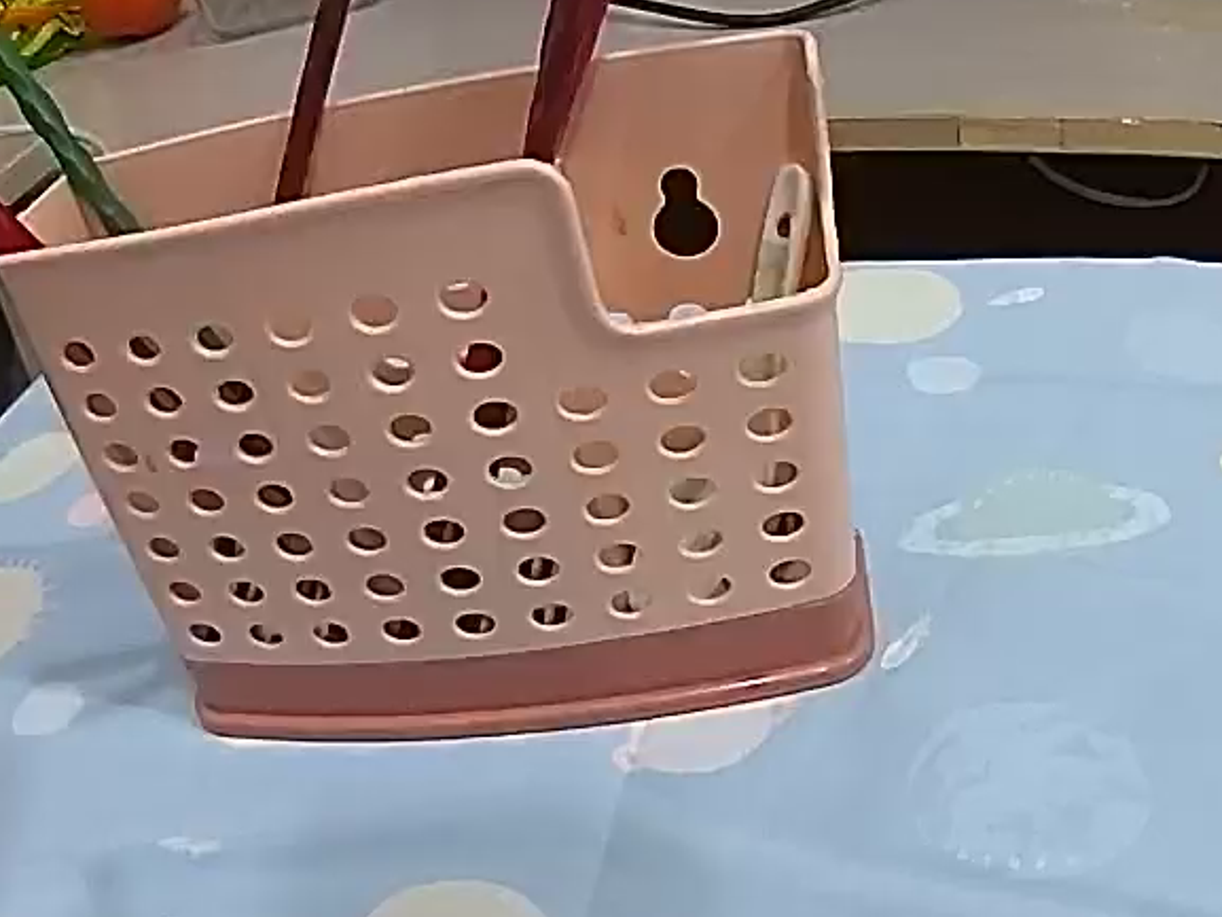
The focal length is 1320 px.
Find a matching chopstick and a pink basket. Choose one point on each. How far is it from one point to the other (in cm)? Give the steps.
Matching chopstick: pixel (297, 149), depth ≈ 28.7 cm
Pink basket: pixel (416, 456), depth ≈ 27.7 cm
Offset in the image plane ≈ 8.4 cm
Depth offset = 28.7 - 27.7 = 1.0 cm
Total distance = sqrt(offset in the image plane^2 + depth offset^2) = sqrt(8.4^2 + 1.0^2) = 8.5 cm
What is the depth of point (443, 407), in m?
0.269
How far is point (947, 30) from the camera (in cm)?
60.7
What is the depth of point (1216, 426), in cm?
39.2
